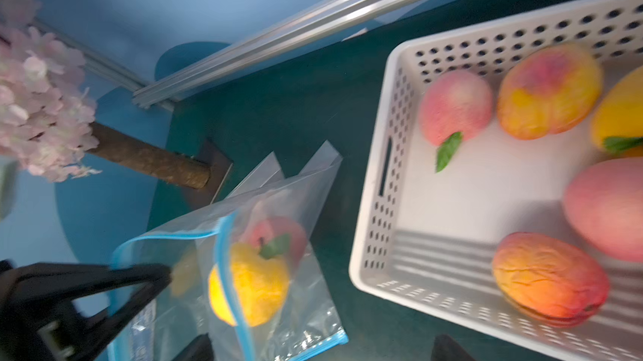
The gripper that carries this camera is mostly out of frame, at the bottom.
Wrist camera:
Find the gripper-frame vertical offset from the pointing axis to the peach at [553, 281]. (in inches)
down by 1.6

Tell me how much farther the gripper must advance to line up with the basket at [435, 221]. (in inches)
7.9

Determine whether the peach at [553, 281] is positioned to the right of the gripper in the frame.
yes

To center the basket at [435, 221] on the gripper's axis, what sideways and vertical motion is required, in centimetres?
right by 13.8, then down by 5.8

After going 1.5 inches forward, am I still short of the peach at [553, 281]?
yes

